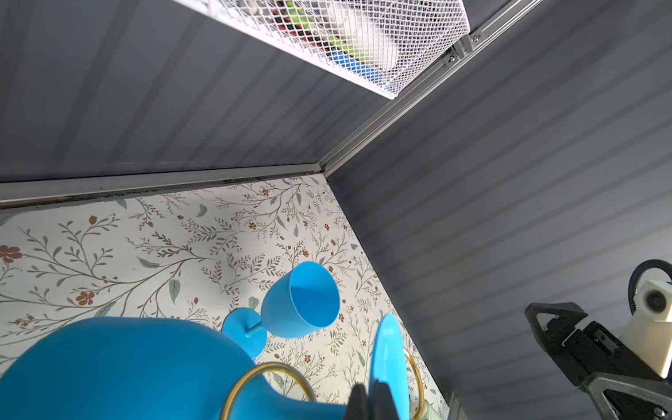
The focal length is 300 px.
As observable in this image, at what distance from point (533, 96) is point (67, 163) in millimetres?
805

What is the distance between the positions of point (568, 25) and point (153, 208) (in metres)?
0.815

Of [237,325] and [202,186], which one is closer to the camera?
[237,325]

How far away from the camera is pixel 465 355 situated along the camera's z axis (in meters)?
0.775

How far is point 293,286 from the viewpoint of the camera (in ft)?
1.416

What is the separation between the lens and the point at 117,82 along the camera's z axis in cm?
34.0

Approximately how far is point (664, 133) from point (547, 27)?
0.297m

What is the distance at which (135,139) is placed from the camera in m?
0.430

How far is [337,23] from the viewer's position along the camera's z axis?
0.889 ft

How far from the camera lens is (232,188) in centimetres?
58.9

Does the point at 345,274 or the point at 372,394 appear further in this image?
the point at 345,274

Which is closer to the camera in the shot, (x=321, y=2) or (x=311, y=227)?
(x=321, y=2)

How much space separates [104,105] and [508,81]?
0.710 meters

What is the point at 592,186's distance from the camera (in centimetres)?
57.9

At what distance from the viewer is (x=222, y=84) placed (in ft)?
1.365

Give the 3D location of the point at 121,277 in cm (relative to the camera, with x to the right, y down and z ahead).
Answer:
(-26.1, 7.9, 39.4)

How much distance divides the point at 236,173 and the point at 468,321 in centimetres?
67.0

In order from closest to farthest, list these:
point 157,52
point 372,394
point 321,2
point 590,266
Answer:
point 372,394 → point 321,2 → point 157,52 → point 590,266

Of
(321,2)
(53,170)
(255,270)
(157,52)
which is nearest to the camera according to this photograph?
(321,2)

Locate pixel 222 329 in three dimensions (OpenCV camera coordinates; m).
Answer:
(-0.162, 0.164, 0.444)

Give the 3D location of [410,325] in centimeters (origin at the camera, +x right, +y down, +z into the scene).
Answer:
(22.4, 32.4, 85.3)

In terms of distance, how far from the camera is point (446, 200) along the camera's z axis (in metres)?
0.746

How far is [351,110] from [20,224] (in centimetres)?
55.2
